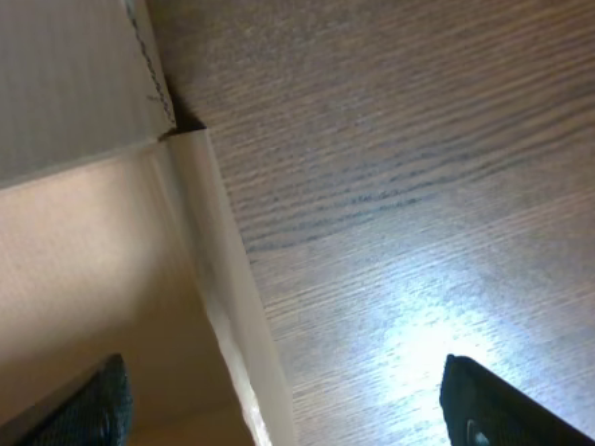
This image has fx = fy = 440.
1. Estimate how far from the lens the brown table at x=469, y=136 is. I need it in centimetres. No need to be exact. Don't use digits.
Twenty centimetres
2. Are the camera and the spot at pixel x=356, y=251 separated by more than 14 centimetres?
Yes
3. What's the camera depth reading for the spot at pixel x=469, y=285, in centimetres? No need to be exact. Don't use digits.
Twenty-two centimetres
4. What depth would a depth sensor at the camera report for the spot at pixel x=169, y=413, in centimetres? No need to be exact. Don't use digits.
Twenty-one centimetres
